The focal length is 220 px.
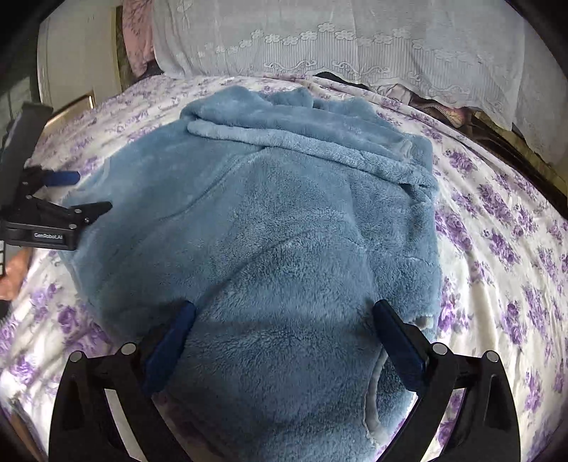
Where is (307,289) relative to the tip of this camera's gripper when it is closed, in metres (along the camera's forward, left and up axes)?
(-0.015, -0.010, 0.011)

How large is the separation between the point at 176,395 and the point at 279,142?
241 millimetres

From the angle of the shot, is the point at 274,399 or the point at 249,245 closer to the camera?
the point at 274,399

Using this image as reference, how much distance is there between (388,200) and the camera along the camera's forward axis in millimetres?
175

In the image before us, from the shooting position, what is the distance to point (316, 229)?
5.61 inches

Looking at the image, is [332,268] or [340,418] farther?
[332,268]

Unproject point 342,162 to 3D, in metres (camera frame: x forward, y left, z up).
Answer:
(0.207, -0.058, 0.080)

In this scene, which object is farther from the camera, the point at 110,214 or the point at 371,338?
the point at 110,214

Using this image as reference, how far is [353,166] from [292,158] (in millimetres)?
63

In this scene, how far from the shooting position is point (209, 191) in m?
0.17

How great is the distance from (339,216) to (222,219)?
0.09 metres

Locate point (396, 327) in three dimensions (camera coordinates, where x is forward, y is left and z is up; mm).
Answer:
(86, -51, -40)

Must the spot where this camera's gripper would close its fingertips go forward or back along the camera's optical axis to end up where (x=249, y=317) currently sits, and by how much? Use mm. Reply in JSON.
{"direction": "back", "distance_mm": 23}

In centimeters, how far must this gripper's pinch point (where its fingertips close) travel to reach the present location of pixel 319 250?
3.7

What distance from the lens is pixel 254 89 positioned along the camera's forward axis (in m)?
0.44

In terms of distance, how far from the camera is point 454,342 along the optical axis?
110 mm

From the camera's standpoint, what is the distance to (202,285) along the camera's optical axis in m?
0.12

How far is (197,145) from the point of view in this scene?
23.9cm

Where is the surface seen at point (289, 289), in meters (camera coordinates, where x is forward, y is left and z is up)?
(0.114, -0.002, -0.025)

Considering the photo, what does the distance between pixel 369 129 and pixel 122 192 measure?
322mm

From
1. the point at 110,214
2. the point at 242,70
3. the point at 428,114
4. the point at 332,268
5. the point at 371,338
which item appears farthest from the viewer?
the point at 242,70

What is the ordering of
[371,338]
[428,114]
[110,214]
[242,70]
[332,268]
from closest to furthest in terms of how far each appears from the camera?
[371,338] → [332,268] → [110,214] → [428,114] → [242,70]

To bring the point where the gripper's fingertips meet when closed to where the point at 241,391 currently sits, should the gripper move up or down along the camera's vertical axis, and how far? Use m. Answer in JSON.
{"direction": "down", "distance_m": 0.034}

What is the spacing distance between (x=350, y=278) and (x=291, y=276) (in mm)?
34

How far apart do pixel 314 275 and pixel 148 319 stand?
0.340 ft

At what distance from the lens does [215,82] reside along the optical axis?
0.55 meters

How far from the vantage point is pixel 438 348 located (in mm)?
66
